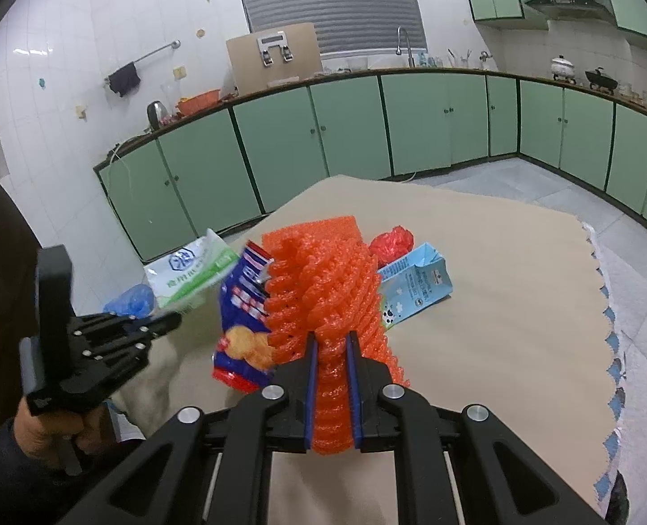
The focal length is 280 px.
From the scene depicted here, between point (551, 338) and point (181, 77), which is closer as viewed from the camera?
point (551, 338)

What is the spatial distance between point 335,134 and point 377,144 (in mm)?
284

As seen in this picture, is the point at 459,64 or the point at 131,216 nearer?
the point at 131,216

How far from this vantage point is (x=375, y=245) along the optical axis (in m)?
0.30

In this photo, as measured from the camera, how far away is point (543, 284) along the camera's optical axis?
239 millimetres

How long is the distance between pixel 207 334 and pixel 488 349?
30.1cm

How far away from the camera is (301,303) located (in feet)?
0.43

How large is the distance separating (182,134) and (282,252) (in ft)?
4.97

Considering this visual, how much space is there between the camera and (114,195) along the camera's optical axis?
127.4 centimetres

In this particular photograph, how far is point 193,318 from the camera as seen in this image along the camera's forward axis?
33.2cm

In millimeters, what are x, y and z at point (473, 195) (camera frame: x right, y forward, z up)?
(264, 425, 119)

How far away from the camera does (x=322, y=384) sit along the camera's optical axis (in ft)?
0.38

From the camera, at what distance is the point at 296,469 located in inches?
6.47

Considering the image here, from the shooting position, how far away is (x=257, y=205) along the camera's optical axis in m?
1.62

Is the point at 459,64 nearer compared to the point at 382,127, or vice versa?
the point at 382,127

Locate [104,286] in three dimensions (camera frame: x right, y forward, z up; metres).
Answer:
(-1.169, 1.124, -0.120)

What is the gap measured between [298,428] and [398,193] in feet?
1.56

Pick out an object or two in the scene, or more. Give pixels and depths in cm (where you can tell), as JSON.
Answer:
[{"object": "red plastic bag", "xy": [392, 241], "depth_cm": 30.4}, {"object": "orange foam net", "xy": [327, 286]}, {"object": "light blue milk carton", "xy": [416, 282], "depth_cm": 25.6}]
